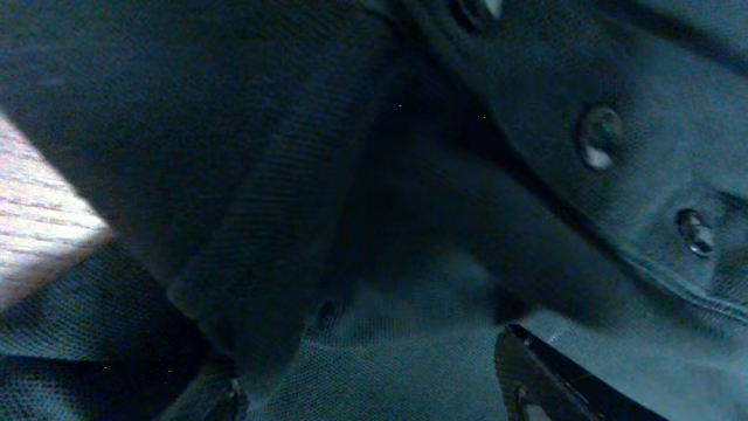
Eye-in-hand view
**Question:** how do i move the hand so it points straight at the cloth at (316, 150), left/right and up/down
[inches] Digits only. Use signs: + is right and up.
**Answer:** -0.5, 1.9

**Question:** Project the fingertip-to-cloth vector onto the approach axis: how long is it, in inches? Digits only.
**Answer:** 0.3

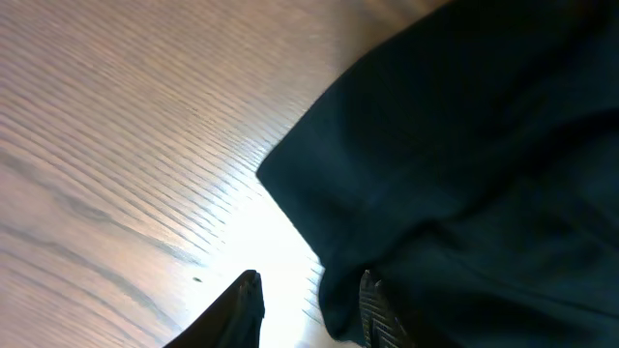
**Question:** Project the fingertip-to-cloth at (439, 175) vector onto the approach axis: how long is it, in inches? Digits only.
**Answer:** 3.6

